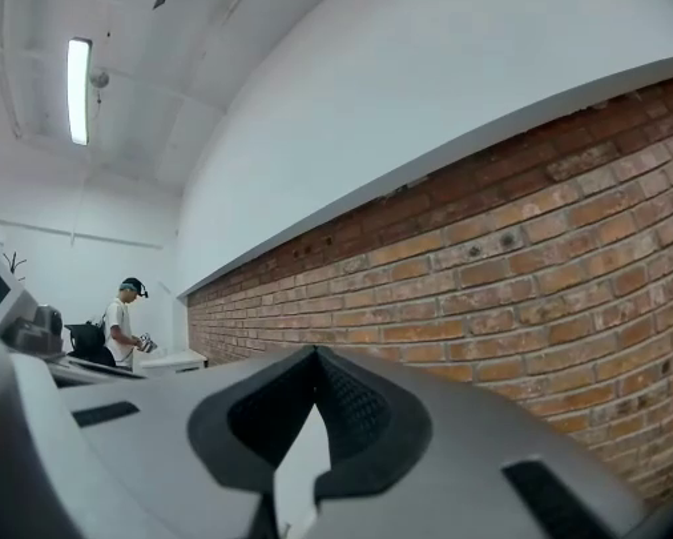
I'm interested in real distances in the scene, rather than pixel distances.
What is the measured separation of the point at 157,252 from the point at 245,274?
7.549ft

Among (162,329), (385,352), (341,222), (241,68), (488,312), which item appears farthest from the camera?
(162,329)

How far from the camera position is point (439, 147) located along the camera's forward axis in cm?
39.3

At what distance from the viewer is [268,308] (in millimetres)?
1017

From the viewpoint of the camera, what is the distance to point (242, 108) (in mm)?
1259

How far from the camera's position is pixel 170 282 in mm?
2335

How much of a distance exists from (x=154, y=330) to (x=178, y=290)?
2.284ft

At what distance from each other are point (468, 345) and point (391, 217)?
42.2 centimetres

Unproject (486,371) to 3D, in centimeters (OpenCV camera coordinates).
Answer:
(37.6, 26.1, 42.8)

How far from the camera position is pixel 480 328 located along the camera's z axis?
0.45 m

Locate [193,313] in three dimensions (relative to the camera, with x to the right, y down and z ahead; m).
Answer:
(-1.700, 0.567, 2.069)

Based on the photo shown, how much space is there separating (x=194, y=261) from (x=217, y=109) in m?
1.67

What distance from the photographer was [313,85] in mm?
689

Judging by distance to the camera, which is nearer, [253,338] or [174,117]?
[253,338]

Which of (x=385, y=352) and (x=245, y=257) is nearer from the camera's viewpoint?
(x=385, y=352)

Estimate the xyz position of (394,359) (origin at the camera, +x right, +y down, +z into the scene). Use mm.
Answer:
(176, 273, 585)

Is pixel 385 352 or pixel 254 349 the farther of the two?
pixel 254 349

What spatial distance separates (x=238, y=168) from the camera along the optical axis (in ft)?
3.63

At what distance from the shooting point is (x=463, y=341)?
1.550 ft

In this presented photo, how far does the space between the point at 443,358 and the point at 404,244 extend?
33.7 cm

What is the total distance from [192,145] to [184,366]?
2.63 m

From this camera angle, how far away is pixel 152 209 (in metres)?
2.31

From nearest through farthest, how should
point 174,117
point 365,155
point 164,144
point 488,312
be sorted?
point 488,312, point 365,155, point 174,117, point 164,144
